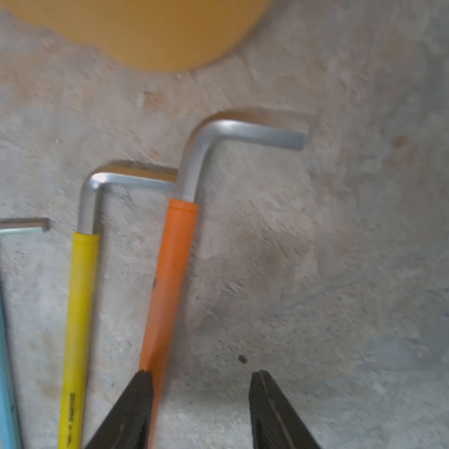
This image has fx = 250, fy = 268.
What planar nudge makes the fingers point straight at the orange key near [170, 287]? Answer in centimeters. 1.3 left / 2.7 up
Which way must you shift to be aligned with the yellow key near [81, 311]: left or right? left
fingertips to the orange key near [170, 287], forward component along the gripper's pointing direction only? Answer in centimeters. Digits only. 1.6
